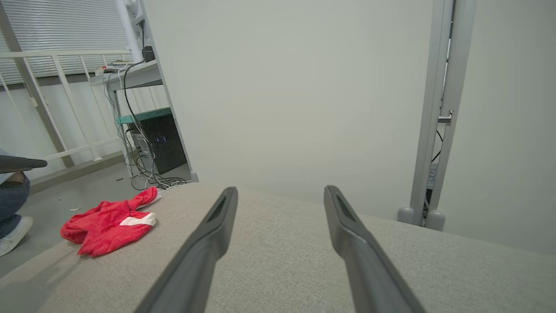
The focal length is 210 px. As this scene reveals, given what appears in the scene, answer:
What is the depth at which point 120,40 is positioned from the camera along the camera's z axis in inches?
80.45

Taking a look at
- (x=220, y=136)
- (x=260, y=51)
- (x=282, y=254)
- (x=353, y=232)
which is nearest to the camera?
(x=353, y=232)

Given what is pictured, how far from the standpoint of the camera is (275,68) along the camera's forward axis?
2.128ft

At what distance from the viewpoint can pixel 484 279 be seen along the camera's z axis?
231 mm

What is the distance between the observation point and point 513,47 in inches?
14.63

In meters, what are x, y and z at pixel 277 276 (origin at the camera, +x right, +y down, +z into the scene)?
(-0.001, 0.130, 0.268)

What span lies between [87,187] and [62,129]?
0.746 meters

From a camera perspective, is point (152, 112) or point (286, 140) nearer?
point (286, 140)

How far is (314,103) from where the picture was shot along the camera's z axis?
0.622 m

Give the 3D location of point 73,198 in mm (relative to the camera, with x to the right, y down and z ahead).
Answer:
(-1561, 197, 1581)

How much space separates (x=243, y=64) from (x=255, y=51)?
65 millimetres

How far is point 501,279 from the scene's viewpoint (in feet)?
0.748

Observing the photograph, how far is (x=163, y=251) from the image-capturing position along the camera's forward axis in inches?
13.37

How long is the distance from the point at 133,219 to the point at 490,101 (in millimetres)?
759

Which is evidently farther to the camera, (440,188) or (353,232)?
(440,188)

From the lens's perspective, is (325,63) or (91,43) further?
(91,43)

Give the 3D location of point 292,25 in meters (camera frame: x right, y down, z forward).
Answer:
(0.038, -0.399, 0.573)

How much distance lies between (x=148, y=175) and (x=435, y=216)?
184.0cm

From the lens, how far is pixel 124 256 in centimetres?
34.4

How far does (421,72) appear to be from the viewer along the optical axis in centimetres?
46.4

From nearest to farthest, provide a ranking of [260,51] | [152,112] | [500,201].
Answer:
[500,201] → [260,51] → [152,112]

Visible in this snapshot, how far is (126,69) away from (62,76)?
1.469m

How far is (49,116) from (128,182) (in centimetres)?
105.7
